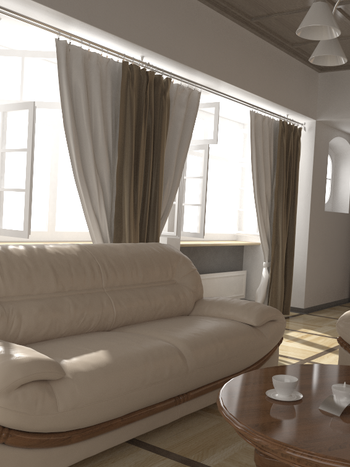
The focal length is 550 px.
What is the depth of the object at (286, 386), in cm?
222.3
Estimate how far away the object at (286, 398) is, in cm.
221.9
